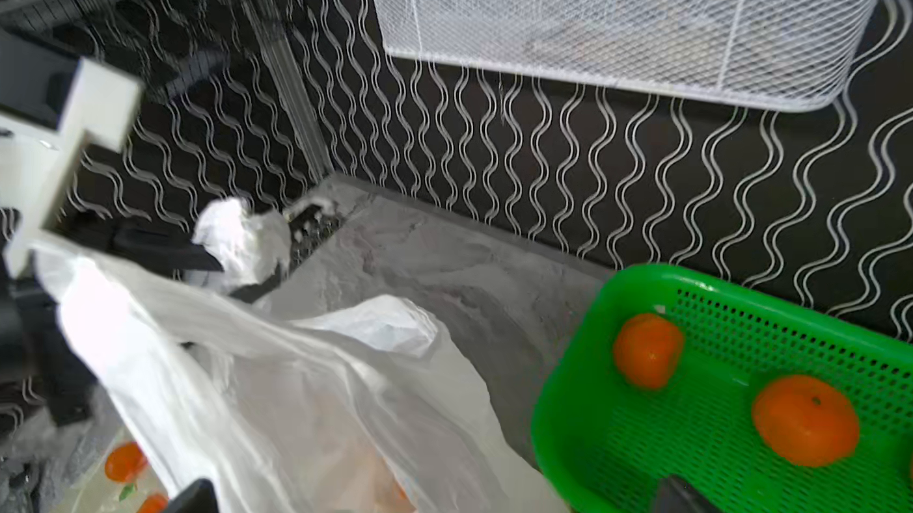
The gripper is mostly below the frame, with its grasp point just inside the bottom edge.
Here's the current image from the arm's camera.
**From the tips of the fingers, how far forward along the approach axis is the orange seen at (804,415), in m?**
0.232

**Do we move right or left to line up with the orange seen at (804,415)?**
right

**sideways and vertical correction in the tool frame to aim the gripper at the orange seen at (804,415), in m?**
0.325 right, 0.207 down

